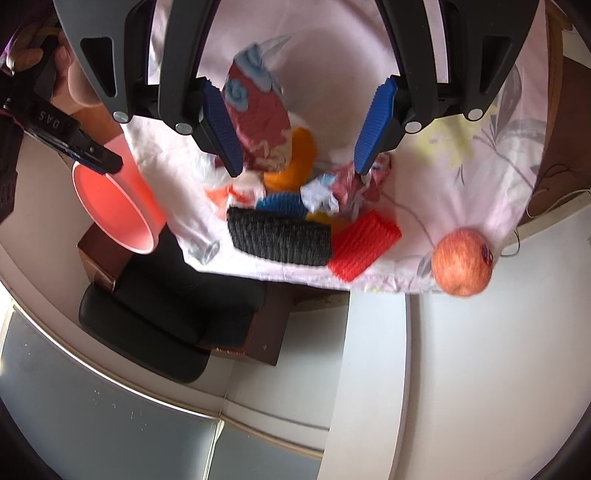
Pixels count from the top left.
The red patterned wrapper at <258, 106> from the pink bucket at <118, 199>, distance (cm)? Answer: 44.3 centimeters
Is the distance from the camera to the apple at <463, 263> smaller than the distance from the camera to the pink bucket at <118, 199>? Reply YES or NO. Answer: YES
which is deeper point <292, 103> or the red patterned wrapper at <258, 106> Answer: Point <292, 103>
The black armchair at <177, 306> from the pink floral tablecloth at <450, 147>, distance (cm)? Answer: 124.4 centimeters
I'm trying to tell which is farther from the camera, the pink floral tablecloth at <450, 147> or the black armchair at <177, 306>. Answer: The black armchair
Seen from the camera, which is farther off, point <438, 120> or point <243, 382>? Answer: Point <243, 382>
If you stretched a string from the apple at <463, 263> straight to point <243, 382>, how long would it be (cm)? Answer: 161.3 centimeters
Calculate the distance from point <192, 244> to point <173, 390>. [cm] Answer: 132.4 centimeters
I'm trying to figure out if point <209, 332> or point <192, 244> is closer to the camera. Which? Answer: Point <192, 244>
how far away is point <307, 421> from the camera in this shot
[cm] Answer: 86.7 centimeters
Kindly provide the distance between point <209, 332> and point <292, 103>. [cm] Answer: 117.1 centimeters
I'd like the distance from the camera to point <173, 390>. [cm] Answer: 99.7 centimeters
